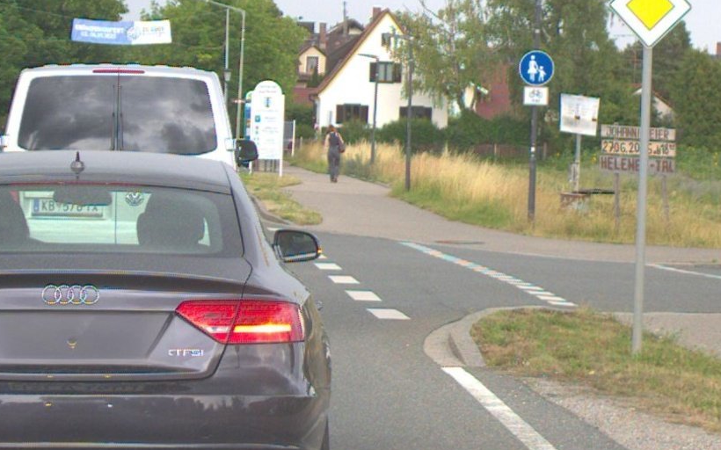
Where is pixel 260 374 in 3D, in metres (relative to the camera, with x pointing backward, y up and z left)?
(-9.78, -0.48, 0.32)

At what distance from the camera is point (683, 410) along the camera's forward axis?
16880 millimetres

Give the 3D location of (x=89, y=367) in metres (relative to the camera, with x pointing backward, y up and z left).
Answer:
(-9.60, -0.45, 0.87)

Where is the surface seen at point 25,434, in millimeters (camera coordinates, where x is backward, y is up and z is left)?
(-9587, -666, 1069)

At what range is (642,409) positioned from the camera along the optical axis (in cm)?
1687

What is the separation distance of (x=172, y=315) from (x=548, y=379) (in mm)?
8983

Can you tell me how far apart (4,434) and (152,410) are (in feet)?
1.57

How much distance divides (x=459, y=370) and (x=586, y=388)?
1.38 m

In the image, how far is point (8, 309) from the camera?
31.7 ft

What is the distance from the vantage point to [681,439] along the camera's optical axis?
1544 centimetres

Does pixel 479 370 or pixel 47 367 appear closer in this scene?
pixel 47 367

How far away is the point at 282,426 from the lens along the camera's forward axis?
9.68m

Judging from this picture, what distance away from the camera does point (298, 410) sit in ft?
32.2

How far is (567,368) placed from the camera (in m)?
18.8

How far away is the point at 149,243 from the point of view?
10.0 metres

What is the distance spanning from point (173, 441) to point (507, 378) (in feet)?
29.7

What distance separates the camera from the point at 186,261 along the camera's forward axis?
10239mm

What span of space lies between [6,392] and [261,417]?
2.72ft

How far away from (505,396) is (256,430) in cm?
751
